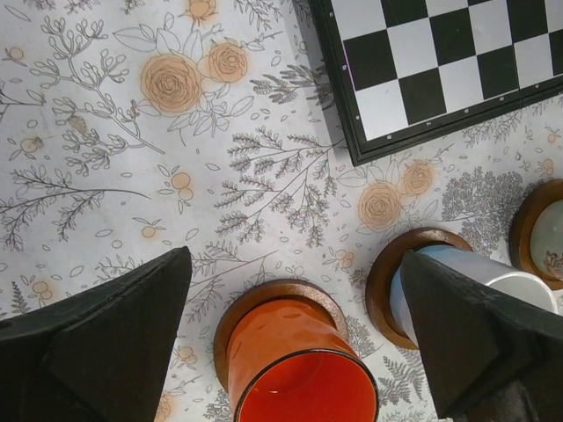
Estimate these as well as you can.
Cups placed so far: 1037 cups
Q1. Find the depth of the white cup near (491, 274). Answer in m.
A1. Depth: 0.232 metres.

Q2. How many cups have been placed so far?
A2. So far, 1037 cups have been placed.

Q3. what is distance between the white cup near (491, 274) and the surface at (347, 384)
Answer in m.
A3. Just about 0.121 metres.

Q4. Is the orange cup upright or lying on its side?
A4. Upright

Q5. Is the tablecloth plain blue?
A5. No, it is pale with a floral and leaf print.

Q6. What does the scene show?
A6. Black gripper fingers reach over a table covered with a pale cloth printed with flowers and leafy sprigs. An orange cup and a whitish cup stand on round brown coasters, with part of another round item at the right edge. A black and white checkered board lies at the top right.

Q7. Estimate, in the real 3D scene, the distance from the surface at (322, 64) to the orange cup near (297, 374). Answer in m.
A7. approx 0.240 metres

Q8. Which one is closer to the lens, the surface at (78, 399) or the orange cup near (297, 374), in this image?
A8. Pretty sure it's the surface at (78, 399).

